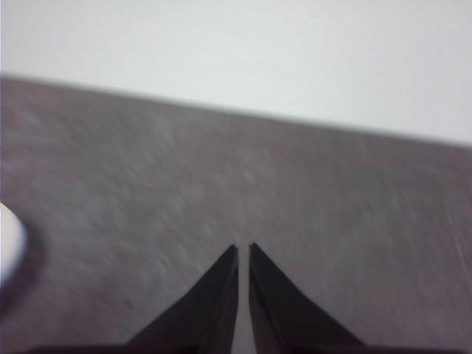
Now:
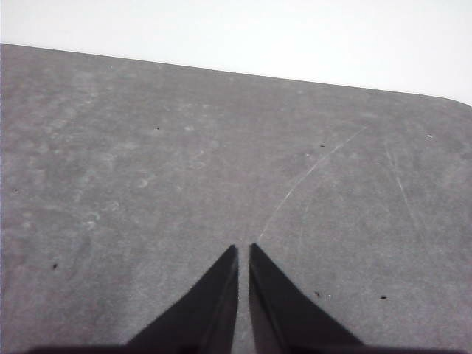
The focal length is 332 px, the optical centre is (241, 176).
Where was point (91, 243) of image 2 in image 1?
[161, 288]
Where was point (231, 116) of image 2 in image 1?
[289, 165]
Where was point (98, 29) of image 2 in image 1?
[174, 77]
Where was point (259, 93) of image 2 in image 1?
[318, 140]
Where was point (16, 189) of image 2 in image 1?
[102, 229]
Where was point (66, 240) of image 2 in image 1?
[141, 282]
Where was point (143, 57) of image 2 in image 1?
[211, 102]
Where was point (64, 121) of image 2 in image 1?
[142, 165]
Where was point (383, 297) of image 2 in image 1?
out of view
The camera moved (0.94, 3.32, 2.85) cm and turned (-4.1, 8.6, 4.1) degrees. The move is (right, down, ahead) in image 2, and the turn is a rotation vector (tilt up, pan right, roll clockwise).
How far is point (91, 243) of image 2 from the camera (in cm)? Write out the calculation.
Match in image 1: (161, 288)
Lens distortion: small
With the camera's turn undone = (161, 288) rotated by (4.1, -8.6, -4.1) degrees = (116, 274)
Parallax in y = 274 − 243 = 31 px
Pixels from centre = 274 − 176 = 98 px
Depth = (focal length × move down − pixels from centre × move ahead) / parallax = (332 × 3.32 − 98 × 2.85) / 31 = (1102.24 − 279.3) / 31 = 822.94 / 31 = 26.5 cm
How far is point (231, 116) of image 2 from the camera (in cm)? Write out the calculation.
Match in image 1: (289, 165)
Lens distortion: small
With the camera's turn undone = (289, 165) rotated by (4.1, -8.6, -4.1) degrees = (237, 140)
Parallax in y = 140 − 116 = 24 px
Pixels from centre = 140 − 176 = -36 px
Depth = (focal length × move down − pixels from centre × move ahead) / parallax = (332 × 3.32 − (-36) × 2.85) / 24 = (1102.24 − (-102.6)) / 24 = 1204.84 / 24 = 50.2 cm
